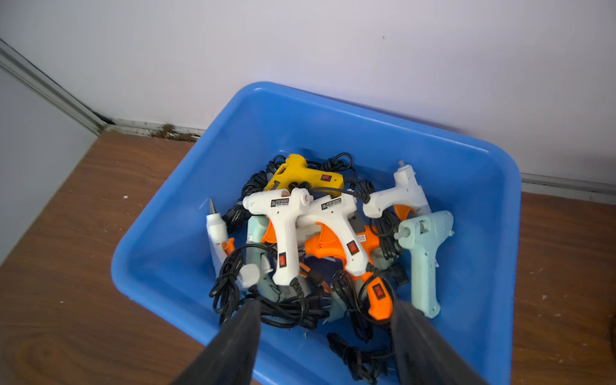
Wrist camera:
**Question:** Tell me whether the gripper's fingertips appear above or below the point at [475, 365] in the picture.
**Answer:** above

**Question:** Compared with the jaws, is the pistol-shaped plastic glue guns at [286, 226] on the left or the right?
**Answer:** left

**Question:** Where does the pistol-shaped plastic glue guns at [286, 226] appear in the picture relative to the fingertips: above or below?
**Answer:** above

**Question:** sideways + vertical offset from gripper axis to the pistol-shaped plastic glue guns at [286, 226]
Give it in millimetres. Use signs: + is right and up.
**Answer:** (-43, -56)

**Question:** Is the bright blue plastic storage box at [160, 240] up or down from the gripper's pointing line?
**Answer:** down

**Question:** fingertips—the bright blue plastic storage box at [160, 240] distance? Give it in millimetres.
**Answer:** 272

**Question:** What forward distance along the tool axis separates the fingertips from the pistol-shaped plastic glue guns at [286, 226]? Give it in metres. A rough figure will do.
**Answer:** 0.15

